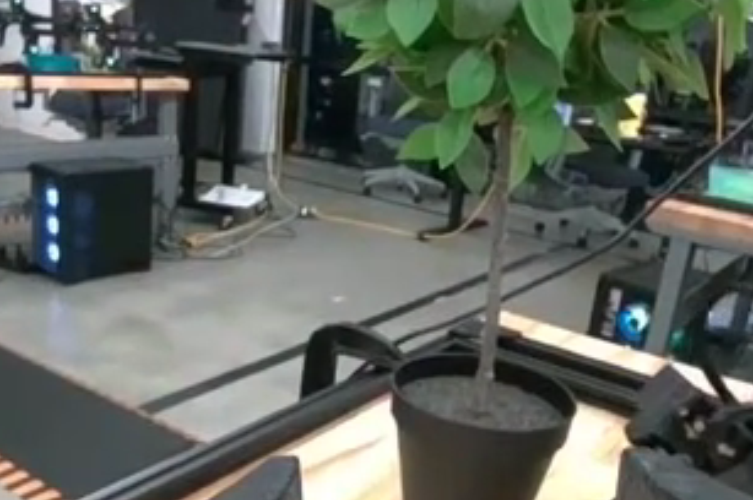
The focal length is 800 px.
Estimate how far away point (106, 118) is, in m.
4.251
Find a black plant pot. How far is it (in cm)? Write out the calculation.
Position in the image: (477, 464)
Edge pixels: (401, 453), (553, 453)
Apparent span = 553 - 401 = 152 px
Actual span: about 9.6 cm
Depth = focal length * actual span / apparent span = 800 * 9.6 / 152 = 50.5 cm
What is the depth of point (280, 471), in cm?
9.9
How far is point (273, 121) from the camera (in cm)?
560.8
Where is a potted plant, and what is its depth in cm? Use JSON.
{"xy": [526, 1], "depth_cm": 34.6}
